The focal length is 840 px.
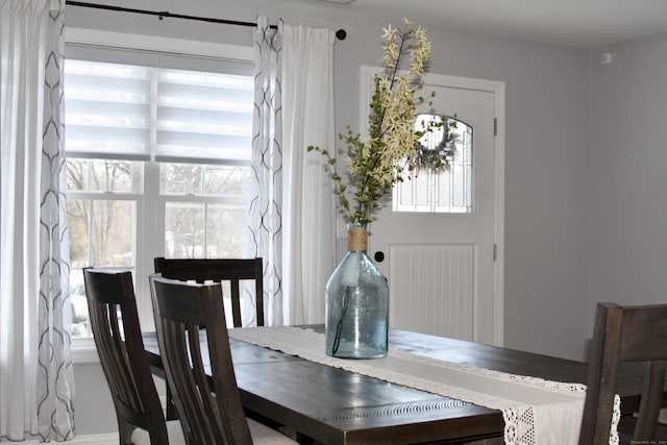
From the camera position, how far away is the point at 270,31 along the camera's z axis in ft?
14.7

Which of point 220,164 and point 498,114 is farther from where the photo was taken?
point 498,114

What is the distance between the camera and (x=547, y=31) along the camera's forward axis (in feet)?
17.1

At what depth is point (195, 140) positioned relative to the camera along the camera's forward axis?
4.39 metres

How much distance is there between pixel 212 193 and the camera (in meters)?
4.52

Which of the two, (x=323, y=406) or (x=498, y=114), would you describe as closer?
(x=323, y=406)

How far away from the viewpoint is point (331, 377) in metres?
2.11

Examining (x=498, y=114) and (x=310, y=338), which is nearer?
(x=310, y=338)

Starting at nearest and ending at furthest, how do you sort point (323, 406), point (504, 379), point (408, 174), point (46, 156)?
point (323, 406) → point (504, 379) → point (46, 156) → point (408, 174)

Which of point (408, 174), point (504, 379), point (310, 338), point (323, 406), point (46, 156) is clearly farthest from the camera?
point (408, 174)

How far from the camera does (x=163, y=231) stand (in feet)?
14.3

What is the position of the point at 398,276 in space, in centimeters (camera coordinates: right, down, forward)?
(38, 32, 494)

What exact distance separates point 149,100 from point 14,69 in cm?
67

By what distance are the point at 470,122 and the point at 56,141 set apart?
8.23 ft

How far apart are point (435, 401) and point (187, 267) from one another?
65.8 inches

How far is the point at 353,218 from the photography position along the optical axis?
2330 millimetres

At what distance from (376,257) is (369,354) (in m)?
2.51

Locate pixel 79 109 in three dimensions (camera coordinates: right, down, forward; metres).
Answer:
(-1.26, -0.56, 4.15)

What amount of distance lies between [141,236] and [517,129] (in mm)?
2533

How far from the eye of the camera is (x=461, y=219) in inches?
204

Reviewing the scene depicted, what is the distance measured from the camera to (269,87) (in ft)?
14.6

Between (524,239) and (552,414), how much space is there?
3.78 m

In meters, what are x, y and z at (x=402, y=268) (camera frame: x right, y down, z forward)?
(0.41, 0.27, 4.95)
